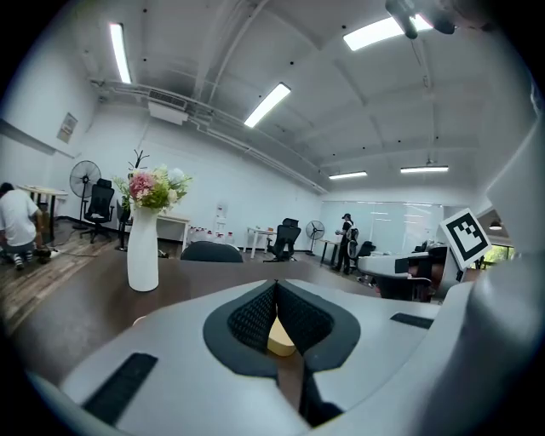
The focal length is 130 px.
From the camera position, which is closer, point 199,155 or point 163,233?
point 163,233

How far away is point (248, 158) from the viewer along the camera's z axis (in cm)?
341.2

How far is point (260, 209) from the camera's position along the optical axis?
3694 mm

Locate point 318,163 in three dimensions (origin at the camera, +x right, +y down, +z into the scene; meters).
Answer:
(1.657, -1.942, 4.415)

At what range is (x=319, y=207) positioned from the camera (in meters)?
5.29

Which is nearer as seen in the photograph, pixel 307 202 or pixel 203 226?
pixel 203 226

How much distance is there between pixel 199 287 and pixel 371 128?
4.00 metres

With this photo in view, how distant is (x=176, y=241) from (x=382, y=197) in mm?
5949

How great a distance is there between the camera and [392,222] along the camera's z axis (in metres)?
3.05

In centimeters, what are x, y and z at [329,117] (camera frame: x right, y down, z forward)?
(130.9, -230.9, 243.5)

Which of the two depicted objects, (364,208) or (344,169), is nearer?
(364,208)

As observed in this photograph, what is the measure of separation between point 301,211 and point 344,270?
2.45 meters

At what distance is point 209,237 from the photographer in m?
2.60

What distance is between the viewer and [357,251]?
3.70 m

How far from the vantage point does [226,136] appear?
8.220 ft

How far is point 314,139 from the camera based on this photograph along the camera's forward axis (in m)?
3.32

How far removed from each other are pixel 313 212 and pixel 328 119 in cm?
338.2

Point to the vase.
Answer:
(142,252)
